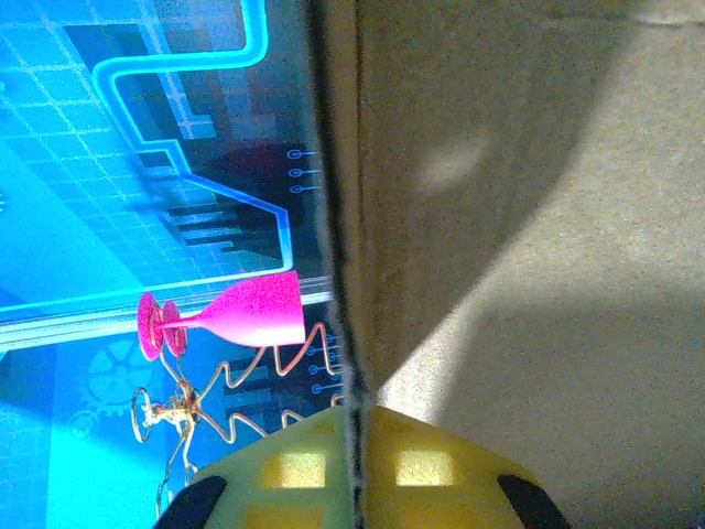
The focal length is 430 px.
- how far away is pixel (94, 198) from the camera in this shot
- 0.512 meters
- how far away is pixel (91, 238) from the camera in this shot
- 0.591 meters
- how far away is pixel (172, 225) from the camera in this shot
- 0.595 meters
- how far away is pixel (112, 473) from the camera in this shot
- 0.734 meters
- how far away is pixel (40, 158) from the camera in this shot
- 0.437 meters
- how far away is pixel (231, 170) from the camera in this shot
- 0.509 meters
